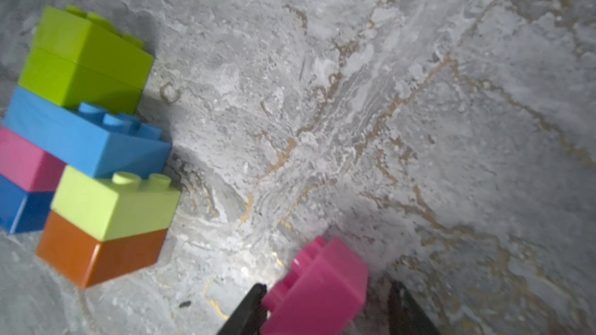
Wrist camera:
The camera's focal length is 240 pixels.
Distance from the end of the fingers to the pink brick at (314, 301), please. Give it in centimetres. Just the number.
2.3
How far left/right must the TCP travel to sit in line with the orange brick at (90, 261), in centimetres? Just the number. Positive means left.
9.7
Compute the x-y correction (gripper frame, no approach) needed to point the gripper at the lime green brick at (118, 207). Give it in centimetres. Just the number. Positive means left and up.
8.7, 2.9
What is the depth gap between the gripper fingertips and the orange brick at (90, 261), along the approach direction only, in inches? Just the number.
0.2
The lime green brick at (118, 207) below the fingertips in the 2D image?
no
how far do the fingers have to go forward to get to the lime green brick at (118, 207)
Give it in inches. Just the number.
0.6
